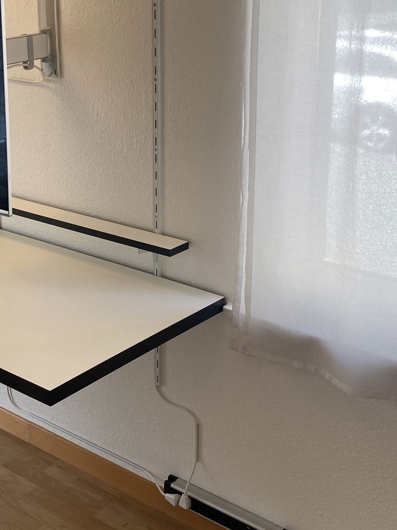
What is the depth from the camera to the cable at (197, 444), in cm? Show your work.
Edge pixels: (160, 382), (182, 507)
Real size across the view: about 39.2 cm
Apparent size = sqrt((182 - 160)^2 + (507 - 382)^2) = 127 px
Focal length: about 860 px
Distance = focal length * real size / apparent size = 860 * 39.2 / 127 = 265.4 cm
